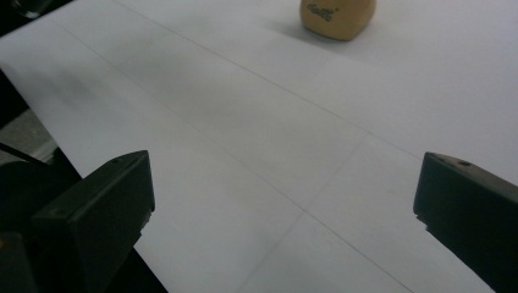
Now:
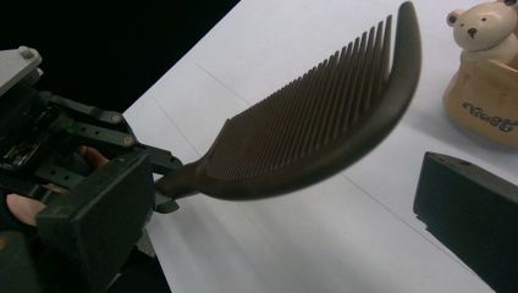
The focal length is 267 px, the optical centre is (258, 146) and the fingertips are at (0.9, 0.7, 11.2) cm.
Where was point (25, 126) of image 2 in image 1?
out of view
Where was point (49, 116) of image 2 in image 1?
out of view
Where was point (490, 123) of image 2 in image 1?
[321, 17]
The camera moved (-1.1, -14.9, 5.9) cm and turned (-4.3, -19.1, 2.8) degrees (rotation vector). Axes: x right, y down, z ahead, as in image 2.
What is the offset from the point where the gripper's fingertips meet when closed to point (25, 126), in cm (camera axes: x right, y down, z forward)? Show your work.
Match in image 1: out of view, so can't triangulate
Depth by eye: about 17.3 cm
Right of the camera: about -15.3 cm
Down from the camera: about -1.3 cm
From the fingertips = (right, down, depth) - fingertips = (-15.3, -1.3, 17.3) - (0.9, 0.7, 11.2) = (-16.2, -2.0, 6.1) cm
Is that point where the fingertips would close? no
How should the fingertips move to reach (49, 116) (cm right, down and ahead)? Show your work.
Match in image 1: out of view, so can't triangulate
Depth by eye: about 18.3 cm
Right of the camera: about -14.5 cm
Down from the camera: about -2.1 cm
From the fingertips = (right, down, depth) - fingertips = (-14.5, -2.1, 18.3) - (0.9, 0.7, 11.2) = (-15.4, -2.8, 7.1) cm
Is that point where the fingertips would close? no
